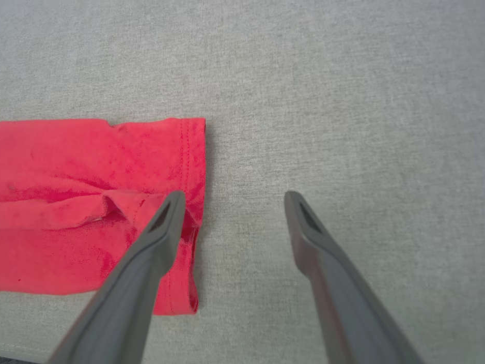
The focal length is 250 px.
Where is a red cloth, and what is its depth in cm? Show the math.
Location: (33, 194)
Edge pixels: (53, 120), (53, 293)
Span in pixels = 293 − 120 = 173 px
True span ≈ 13.5 cm
Distance from the camera = focal length × true span ÷ span in pixels = 250 × 13.5 ÷ 173 = 19.5 cm
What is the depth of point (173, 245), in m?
0.086
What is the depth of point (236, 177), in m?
0.174
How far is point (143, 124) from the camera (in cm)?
18.5
